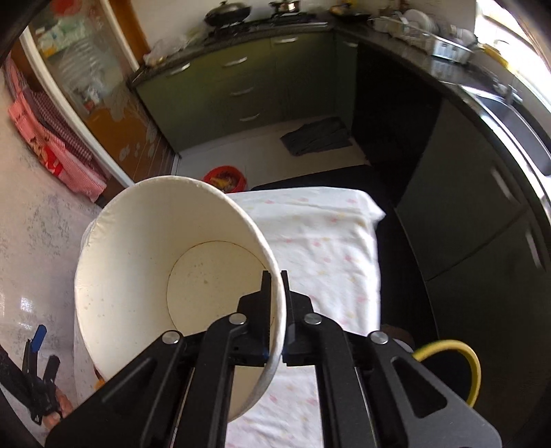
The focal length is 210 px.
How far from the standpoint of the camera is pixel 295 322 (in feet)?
0.25

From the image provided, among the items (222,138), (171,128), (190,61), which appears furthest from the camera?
(222,138)

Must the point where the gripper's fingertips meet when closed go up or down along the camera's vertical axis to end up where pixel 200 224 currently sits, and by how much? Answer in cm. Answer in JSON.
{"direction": "up", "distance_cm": 3.7}

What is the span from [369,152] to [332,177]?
264 millimetres

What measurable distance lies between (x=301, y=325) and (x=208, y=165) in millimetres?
1502

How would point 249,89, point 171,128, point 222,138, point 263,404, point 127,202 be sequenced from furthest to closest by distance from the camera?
point 222,138 > point 171,128 > point 249,89 > point 263,404 > point 127,202

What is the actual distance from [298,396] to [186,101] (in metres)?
1.51

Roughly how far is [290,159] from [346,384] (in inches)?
53.11

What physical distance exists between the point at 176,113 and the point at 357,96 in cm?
114.9

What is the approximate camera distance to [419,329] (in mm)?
695

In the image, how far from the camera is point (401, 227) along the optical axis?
3.036ft

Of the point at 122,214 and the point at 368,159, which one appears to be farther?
the point at 368,159

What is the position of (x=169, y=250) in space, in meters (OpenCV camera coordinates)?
(-0.089, 0.021, 0.165)

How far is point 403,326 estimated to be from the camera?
2.375 ft

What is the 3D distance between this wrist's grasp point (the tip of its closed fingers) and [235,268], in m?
0.04

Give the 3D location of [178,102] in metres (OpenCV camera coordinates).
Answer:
(-0.622, -0.810, 1.120)

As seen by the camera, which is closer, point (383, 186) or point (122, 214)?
point (122, 214)

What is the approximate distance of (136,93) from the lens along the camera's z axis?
98.1cm

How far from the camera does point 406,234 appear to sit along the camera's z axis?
0.87m

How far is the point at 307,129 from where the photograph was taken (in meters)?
1.40

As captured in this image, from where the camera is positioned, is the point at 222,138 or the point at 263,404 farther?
the point at 222,138

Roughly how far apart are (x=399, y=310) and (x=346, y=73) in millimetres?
1261

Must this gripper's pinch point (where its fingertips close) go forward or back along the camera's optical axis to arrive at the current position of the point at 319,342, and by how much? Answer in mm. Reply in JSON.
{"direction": "back", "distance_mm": 66}

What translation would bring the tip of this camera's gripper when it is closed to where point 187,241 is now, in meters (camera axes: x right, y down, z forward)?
(-0.073, -0.023, 0.037)

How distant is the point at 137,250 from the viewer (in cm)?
14.8

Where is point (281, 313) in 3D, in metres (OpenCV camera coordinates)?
(0.003, 0.034, 0.078)

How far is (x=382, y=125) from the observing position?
2.684ft
